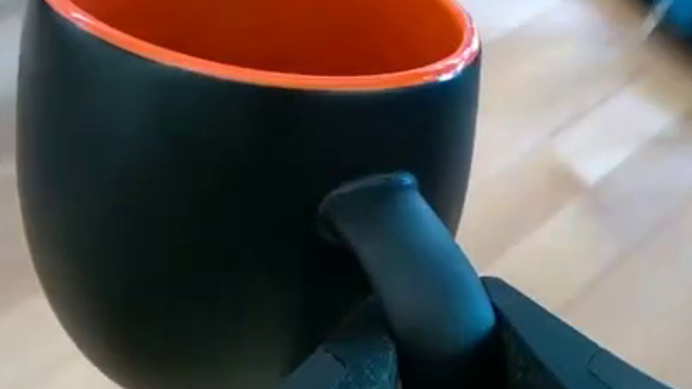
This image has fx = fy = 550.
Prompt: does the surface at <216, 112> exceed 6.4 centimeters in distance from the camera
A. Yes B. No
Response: A

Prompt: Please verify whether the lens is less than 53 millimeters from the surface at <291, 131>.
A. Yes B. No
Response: B

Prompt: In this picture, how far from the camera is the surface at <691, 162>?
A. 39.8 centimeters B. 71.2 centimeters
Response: A

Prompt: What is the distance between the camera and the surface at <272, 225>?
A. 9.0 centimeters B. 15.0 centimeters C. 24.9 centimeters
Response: A

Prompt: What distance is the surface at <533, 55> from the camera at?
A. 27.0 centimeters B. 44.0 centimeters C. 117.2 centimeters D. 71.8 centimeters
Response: B

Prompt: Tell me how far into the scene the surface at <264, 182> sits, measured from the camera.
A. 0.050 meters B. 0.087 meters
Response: B

